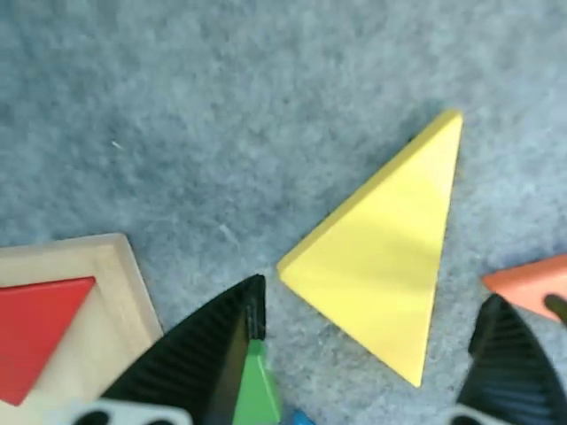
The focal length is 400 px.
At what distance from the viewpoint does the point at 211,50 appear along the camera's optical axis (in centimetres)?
10.7

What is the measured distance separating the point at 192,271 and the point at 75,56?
72mm

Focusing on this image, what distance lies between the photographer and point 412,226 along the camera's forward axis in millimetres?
119

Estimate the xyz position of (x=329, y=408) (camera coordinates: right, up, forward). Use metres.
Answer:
(0.015, -0.079, 0.161)

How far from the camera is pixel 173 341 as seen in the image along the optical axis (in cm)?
9.2

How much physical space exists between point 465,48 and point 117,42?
92mm

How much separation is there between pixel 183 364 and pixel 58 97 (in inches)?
3.24

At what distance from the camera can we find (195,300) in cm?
14.1

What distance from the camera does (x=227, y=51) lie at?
0.351 feet

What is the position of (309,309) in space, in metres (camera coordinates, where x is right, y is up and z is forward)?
(0.006, -0.034, 0.141)

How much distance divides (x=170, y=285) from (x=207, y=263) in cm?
1.6

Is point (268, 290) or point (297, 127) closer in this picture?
point (297, 127)

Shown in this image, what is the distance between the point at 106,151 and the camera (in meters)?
0.119

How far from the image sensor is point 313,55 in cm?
10.7

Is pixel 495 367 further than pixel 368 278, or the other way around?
pixel 368 278

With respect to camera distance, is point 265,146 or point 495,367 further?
point 265,146

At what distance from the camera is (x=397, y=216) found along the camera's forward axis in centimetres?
11.8

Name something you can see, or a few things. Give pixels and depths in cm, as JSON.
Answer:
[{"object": "yellow triangle", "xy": [390, 266], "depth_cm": 12.4}]
